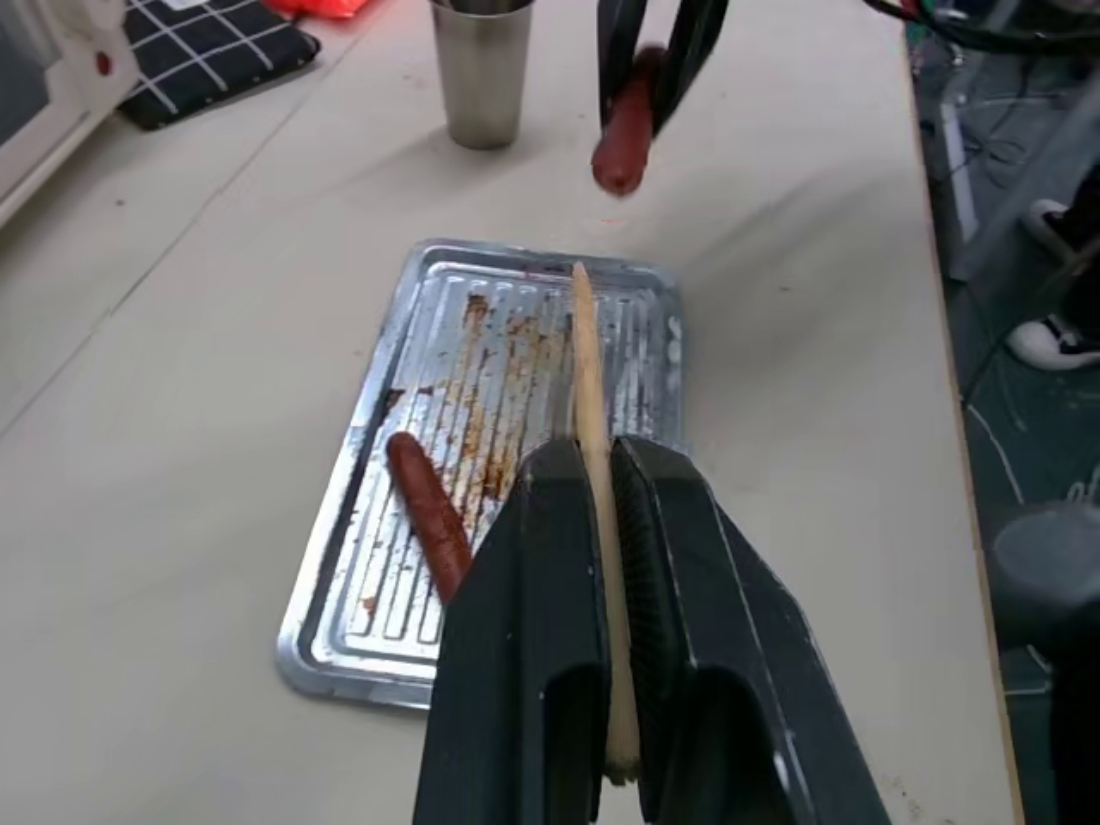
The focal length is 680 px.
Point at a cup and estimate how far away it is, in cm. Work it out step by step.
Position in the image: (480, 67)
Edges: (440, 75), (525, 75)
Apparent size = 525 - 440 = 85 px
Physical size ~ 5.0 cm
Distance from the camera = focal length * physical size / apparent size = 680 * 5.0 / 85 = 40.0 cm
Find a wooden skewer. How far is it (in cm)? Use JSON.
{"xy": [586, 415], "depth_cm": 10.3}
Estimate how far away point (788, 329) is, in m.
0.339
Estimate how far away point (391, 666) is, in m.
0.226
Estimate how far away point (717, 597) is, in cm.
6.4
